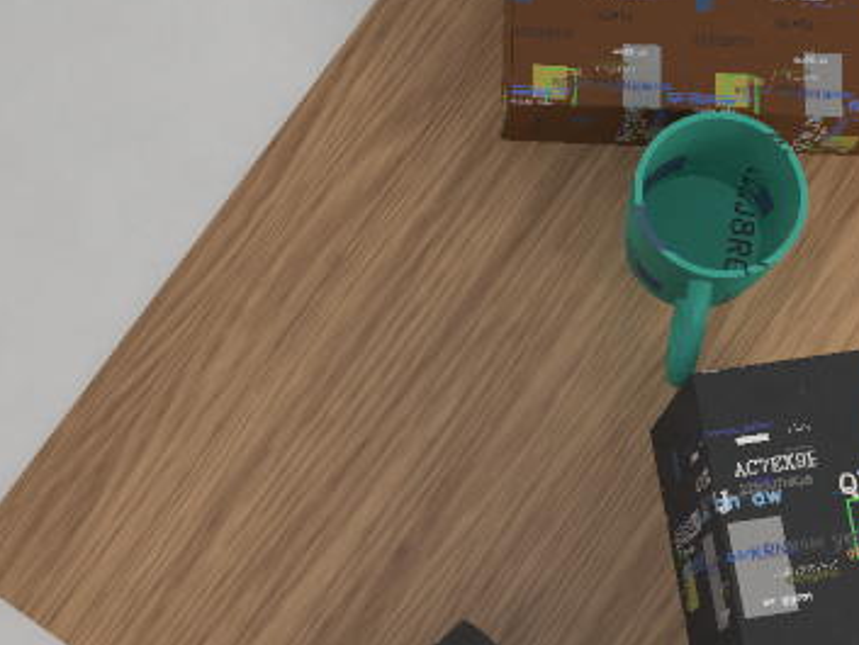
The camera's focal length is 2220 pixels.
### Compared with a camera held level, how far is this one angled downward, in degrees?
75

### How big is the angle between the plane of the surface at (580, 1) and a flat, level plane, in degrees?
0

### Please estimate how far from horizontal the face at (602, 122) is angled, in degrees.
90

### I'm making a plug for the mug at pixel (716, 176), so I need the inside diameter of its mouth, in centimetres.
6.6

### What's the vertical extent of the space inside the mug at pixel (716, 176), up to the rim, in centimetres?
6.1

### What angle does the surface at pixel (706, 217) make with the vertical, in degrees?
90

